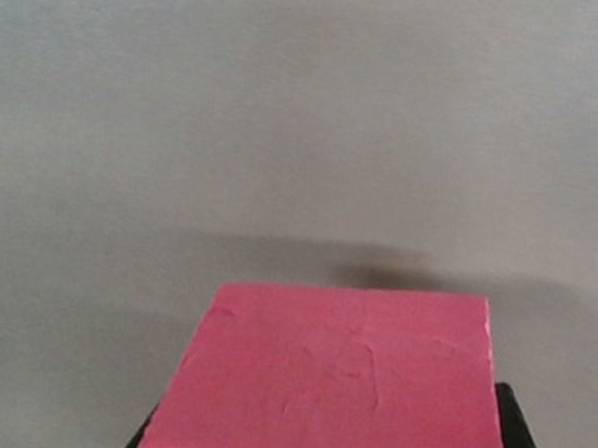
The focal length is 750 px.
<question>From this vantage point, how far off is the surface at (299, 66)?</question>
<answer>20.5 centimeters</answer>
<question>How much distance separates the camera from the surface at (158, 247)?</question>
<answer>22.3 centimeters</answer>
<question>How far back is the surface at (49, 191) relative to the surface at (356, 402), as seen by the camera?</question>
<answer>9.9 centimeters</answer>
